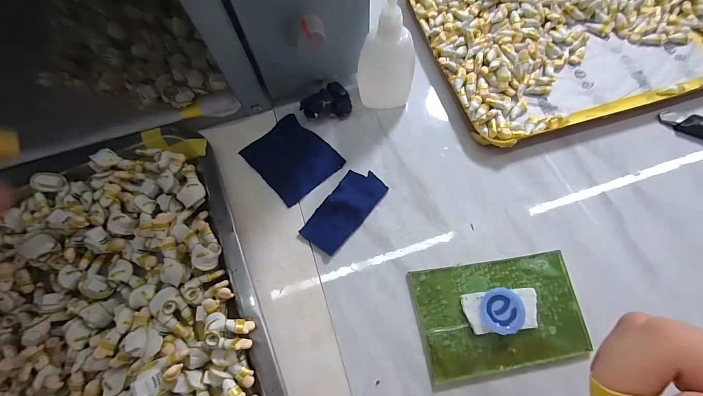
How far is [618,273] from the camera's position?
8.40 inches

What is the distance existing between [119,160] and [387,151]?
0.21 metres

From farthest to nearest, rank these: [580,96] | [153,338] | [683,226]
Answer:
[580,96], [683,226], [153,338]

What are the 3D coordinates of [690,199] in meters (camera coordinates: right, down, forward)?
(0.244, 0.001, 0.225)

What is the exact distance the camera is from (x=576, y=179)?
0.24 m

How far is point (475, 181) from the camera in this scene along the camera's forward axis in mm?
239

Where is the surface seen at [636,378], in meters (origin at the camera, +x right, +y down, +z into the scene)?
(0.097, 0.061, 0.106)

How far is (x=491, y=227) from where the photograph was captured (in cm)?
22.8

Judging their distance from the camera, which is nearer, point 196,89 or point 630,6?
point 196,89

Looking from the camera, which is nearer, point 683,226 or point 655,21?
point 683,226

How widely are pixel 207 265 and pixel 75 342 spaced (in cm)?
8.9

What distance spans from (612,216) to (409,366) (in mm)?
180

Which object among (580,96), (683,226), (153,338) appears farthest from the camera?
(580,96)

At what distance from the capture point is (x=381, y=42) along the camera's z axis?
8.40 inches

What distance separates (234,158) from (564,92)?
0.28m

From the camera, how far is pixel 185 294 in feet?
0.68

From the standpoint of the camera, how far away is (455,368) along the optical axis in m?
0.20

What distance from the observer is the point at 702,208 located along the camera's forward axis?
22.1 cm

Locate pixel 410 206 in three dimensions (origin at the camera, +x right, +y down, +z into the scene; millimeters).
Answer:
(45, 6, 237)

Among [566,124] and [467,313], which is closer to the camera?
[467,313]

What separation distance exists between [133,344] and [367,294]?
0.466 ft

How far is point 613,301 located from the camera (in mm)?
208

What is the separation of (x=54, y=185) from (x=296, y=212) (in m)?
0.18
